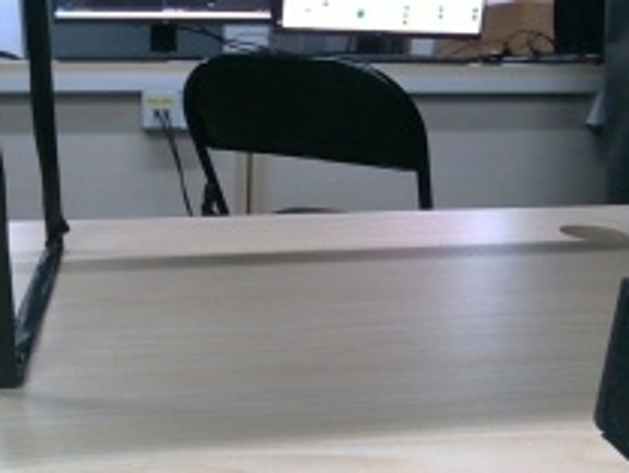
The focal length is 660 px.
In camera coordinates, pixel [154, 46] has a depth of 1852 mm.
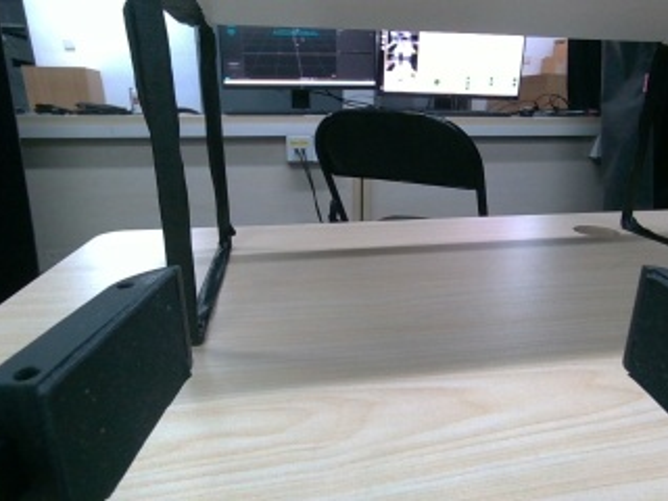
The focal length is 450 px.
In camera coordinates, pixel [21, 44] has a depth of 3758 mm.
